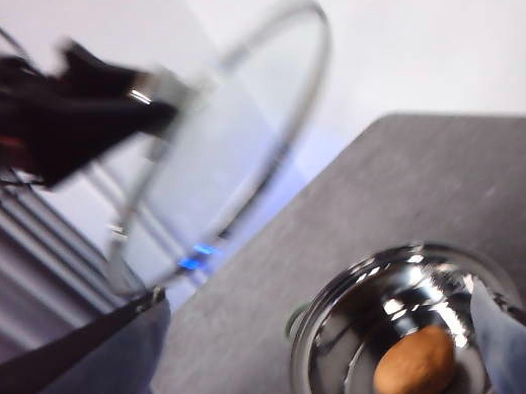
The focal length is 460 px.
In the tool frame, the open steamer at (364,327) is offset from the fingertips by 51 millimetres to the right, 259 millimetres down and 351 millimetres forward.
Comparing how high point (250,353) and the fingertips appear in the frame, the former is lower.
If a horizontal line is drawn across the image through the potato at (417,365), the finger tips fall above it.
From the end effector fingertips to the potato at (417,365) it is 348 millimetres.
